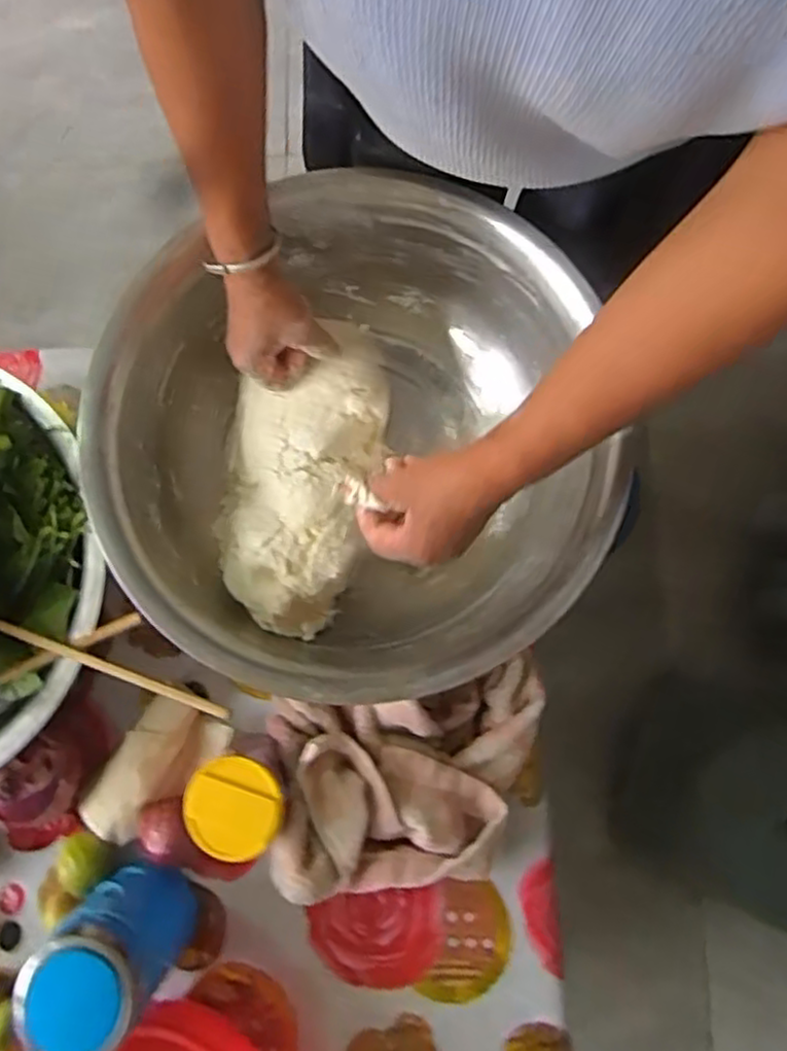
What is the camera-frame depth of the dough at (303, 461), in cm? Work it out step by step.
Opposite edges: (331, 320), (272, 633)
True span across the view ~ 27.1 cm
Span in the image = sqrt((331 - 272)**2 + (633 - 320)**2) = 319 px
Focal length ~ 730 px
Distance from the camera = focal length * true span / span in the image = 730 * 27.1 / 319 = 62.0 cm
